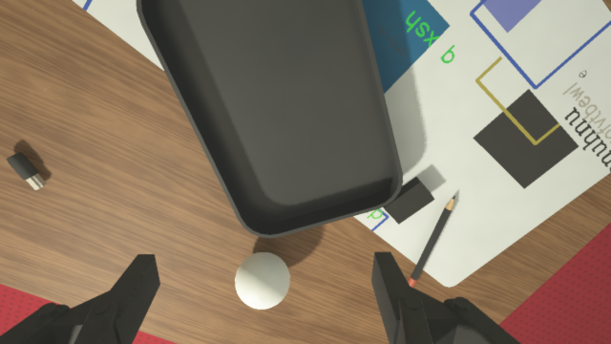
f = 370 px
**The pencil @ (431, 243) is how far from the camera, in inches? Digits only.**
18

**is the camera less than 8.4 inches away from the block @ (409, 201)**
No

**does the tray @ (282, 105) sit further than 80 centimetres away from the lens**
No

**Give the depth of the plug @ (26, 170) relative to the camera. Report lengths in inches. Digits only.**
16

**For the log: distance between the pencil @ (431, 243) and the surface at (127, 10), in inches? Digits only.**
16

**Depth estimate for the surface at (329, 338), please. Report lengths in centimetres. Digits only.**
54

